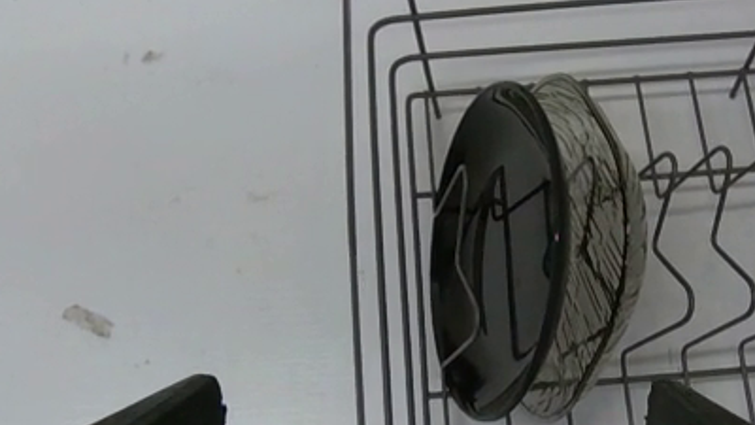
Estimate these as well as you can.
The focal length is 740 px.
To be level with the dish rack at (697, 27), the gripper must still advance 336 mm.
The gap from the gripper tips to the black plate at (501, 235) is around 171 mm.
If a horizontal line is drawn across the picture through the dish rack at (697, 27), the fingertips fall below it.
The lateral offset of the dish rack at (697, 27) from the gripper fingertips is 147 mm to the right.
